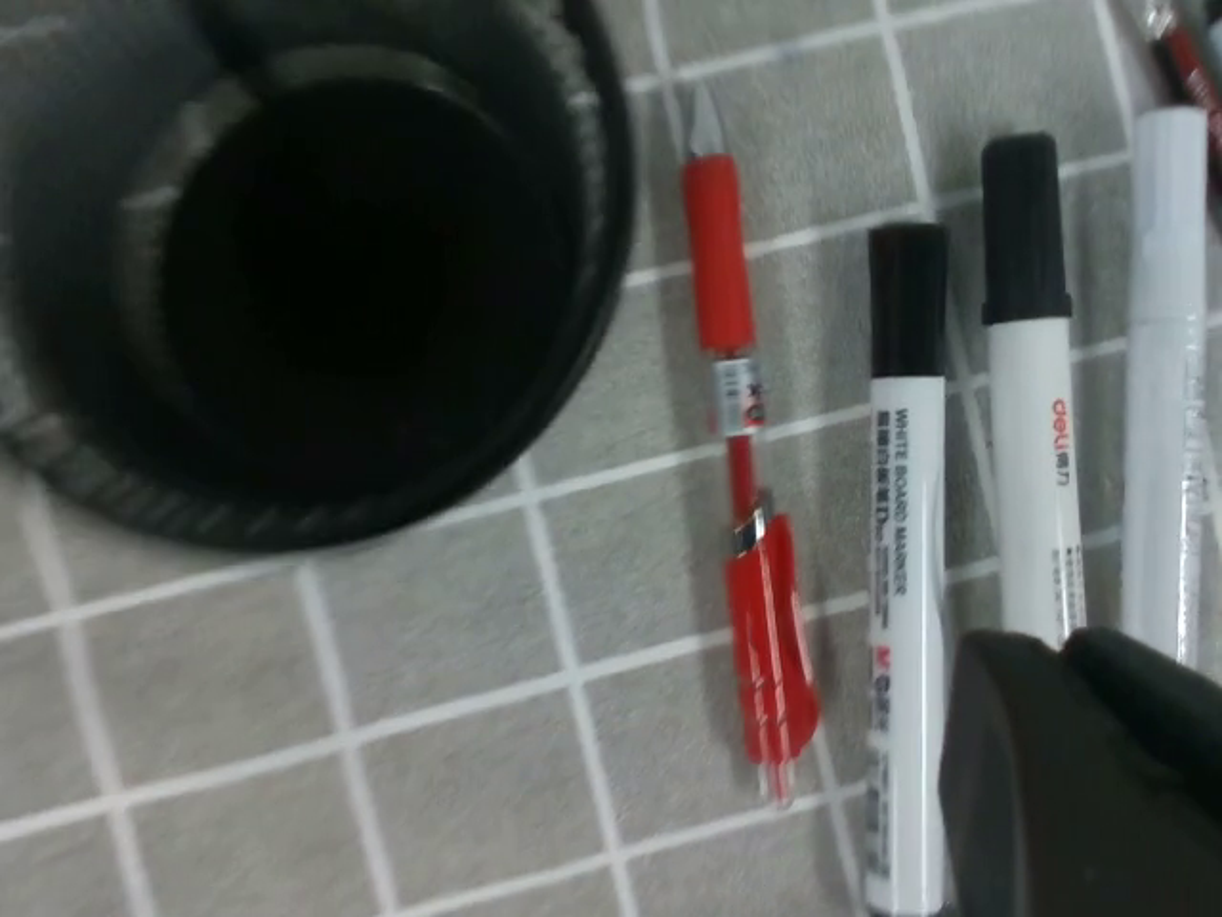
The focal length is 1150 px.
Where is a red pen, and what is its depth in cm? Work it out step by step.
Position in the image: (778, 696)
Edges: (699, 89), (791, 793)
Size in the image = √((791 - 699)² + (793 - 89)²) = 710 px
Real size ≈ 14.9 cm
Depth = focal length · real size / size in the image = 1150 · 14.9 / 710 = 24.1 cm
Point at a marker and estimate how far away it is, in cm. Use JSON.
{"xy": [1028, 306], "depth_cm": 23.5}
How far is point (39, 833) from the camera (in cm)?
23.6
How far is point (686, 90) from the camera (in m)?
0.245
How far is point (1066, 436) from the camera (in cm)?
23.5
